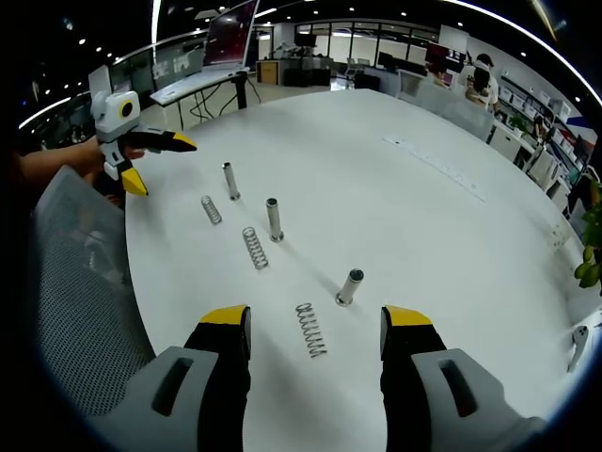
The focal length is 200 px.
What's the depth to pixel <263, 361>? Answer: I'd say 6 inches.
Looking at this photo, what's the depth of pixel <260, 70>? Answer: Pixel <260, 70> sits about 164 inches away.
the camera and pixel <382, 68> more than 100 inches apart? (Y/N) Answer: Y
